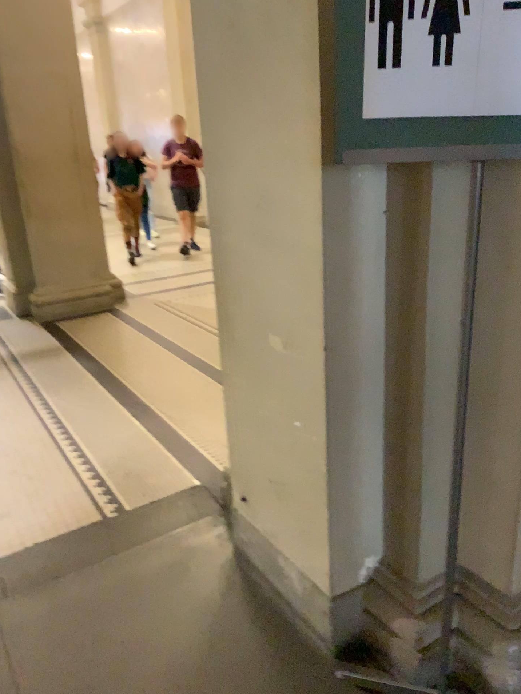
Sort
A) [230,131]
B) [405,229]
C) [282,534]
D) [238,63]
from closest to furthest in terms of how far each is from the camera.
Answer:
[405,229]
[238,63]
[230,131]
[282,534]

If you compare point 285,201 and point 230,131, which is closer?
point 285,201

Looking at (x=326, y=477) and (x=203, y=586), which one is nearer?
(x=326, y=477)

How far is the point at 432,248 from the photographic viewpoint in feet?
4.45

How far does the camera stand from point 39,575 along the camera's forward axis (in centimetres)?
216

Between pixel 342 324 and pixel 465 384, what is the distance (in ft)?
1.12

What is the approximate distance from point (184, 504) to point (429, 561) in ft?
4.02

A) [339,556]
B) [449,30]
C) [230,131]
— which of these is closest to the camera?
[449,30]

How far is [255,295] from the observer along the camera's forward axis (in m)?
1.65

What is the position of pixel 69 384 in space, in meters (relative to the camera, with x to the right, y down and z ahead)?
(-1.25, 0.25, 3.83)

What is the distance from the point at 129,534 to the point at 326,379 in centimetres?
129

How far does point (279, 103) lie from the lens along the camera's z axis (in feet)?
4.48

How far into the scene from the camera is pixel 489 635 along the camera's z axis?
1561 millimetres

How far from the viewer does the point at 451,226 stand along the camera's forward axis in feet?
4.41

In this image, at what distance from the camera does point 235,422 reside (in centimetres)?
194

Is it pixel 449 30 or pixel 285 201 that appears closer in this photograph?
pixel 449 30

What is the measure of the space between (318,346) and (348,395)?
0.17 m

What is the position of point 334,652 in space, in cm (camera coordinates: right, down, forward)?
(22, 91, 175)

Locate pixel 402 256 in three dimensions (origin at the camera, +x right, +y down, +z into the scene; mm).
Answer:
(339, -215, 1390)

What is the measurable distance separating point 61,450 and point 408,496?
202 cm

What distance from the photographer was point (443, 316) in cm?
141

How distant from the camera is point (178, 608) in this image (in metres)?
1.96

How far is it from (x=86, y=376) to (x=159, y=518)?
1.77m
